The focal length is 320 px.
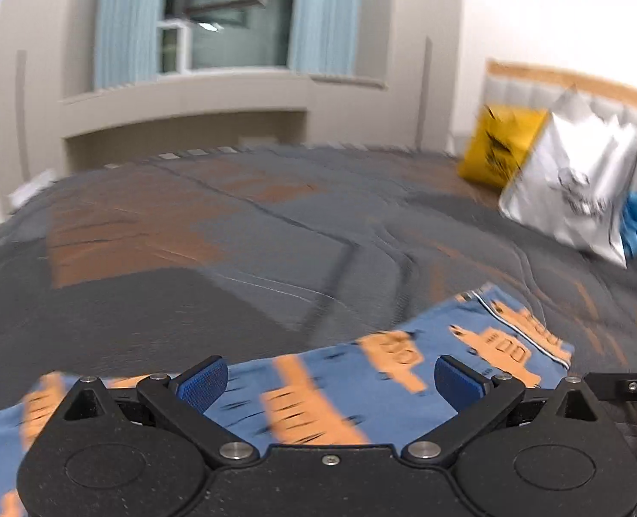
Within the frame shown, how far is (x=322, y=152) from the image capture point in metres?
1.13

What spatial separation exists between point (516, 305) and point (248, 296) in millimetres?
279

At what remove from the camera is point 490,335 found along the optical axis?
0.822ft

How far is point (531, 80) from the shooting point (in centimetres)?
109.8

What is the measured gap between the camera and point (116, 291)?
1.035 feet

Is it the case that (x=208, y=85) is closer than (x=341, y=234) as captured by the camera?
No

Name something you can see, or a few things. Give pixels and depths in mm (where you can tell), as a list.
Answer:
- white bag (575,186): 482 mm
- headboard (585,82)
- yellow bag (499,148): 724 mm
- pants (370,371): 217 mm

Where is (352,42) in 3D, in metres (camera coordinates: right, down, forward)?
(0.219, -1.535, 1.891)

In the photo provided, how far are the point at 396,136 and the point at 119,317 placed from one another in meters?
1.92

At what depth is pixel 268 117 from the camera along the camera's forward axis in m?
1.93

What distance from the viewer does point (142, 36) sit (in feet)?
4.61

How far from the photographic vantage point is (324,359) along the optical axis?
0.22m

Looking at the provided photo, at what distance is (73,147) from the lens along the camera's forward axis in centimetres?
131.0

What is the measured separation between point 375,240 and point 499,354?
10.51 inches

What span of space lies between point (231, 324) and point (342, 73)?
2194 millimetres

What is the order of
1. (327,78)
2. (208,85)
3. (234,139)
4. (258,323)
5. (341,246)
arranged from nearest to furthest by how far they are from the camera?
(258,323) < (341,246) < (208,85) < (327,78) < (234,139)

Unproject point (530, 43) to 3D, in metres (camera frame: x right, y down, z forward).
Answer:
(1.149, -1.237, 1.196)

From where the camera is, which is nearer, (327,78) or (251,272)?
(251,272)
